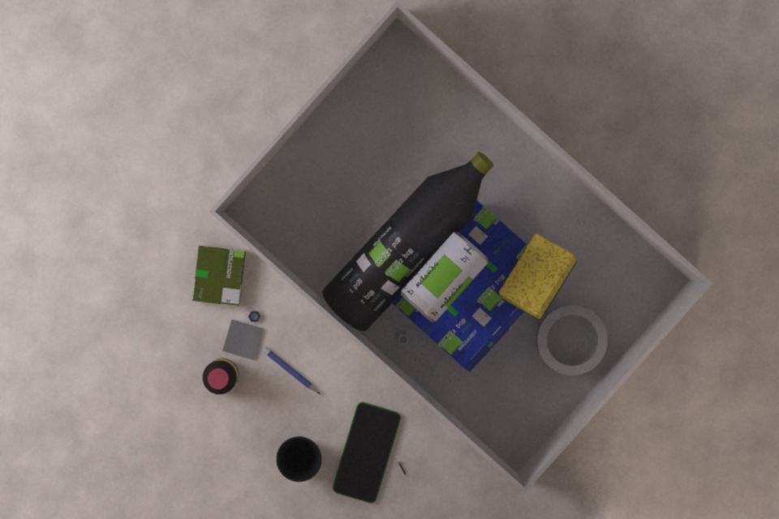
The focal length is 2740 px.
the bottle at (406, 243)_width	0.08 meters
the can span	0.12 meters
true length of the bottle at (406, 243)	0.32 meters
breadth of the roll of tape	0.11 meters
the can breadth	0.06 meters
